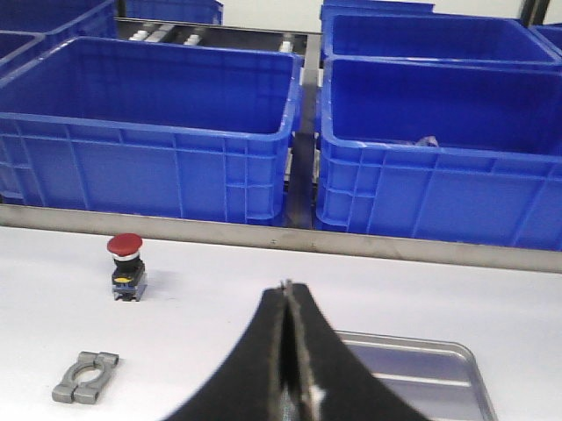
Is the spot at (39,132) located more distant from the camera compared to the spot at (396,61)?
=> no
What's the depth to the spot at (272,233)? [inches] A rough figure will do.
=> I'd estimate 24 inches.
Does the camera see the spot at (102,367) at a greater distance than the spot at (187,260)?
=> no
From where this photo was taken, how far away is the spot at (426,401)? [inches] A rough figure will do.
=> About 16 inches from the camera.
Estimate the real-world distance between the spot at (426,401) and the spot at (272,233). [inches] A rough figure will do.
=> Looks like 11 inches.
What is the distance between the camera and the spot at (538,230)? [inches] A rough figure will do.
=> I'd estimate 23 inches.
Any idea how far the spot at (102,367) is from the spot at (396,61)? [inches] A rough figure will do.
=> 25 inches
